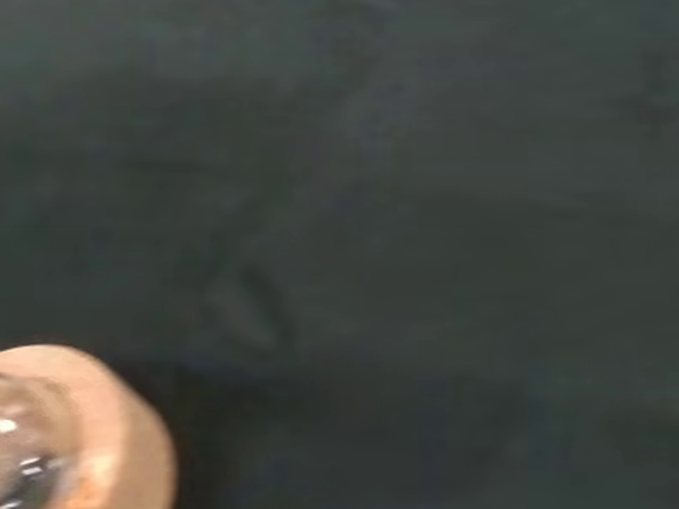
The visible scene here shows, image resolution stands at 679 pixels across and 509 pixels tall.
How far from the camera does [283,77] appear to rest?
0.407m

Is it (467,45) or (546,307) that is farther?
(467,45)

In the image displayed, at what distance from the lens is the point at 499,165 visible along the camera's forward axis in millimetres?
348

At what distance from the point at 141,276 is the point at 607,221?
0.161 metres

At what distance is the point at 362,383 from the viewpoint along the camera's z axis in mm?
317

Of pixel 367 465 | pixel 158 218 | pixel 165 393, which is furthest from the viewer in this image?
pixel 158 218

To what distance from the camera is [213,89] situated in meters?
0.415

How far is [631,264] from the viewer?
311mm

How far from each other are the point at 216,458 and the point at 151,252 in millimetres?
89

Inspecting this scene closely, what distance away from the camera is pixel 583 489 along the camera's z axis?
277 millimetres

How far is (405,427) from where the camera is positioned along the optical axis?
0.304m

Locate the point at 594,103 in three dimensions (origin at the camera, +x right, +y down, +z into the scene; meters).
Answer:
(0.086, -0.051, 0.350)

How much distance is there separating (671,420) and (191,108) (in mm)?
223

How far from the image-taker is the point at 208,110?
0.409 meters

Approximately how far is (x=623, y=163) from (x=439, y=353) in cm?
8.8

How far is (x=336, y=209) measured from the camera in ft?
1.179

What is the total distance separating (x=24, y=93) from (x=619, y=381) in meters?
0.282

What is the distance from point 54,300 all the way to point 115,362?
40 mm

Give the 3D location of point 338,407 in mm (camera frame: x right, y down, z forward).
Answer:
(0, 46, 315)

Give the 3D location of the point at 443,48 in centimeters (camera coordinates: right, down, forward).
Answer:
(3.9, -7.7, 38.8)

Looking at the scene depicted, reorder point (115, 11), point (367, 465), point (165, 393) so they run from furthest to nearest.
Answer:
point (115, 11) > point (165, 393) > point (367, 465)

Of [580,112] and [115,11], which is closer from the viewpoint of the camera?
[580,112]

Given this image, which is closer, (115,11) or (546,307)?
(546,307)
